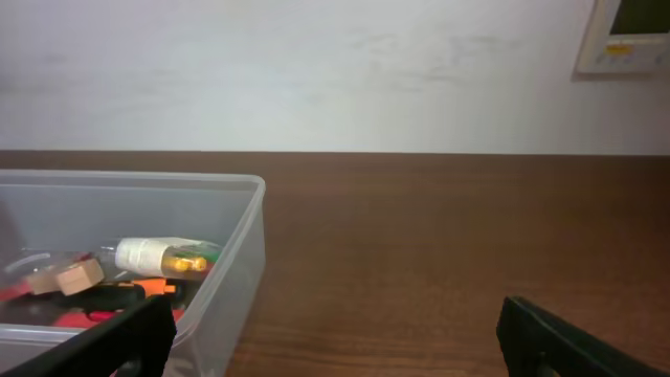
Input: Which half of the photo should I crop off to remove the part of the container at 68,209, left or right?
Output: left
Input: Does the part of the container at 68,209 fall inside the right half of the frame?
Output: no
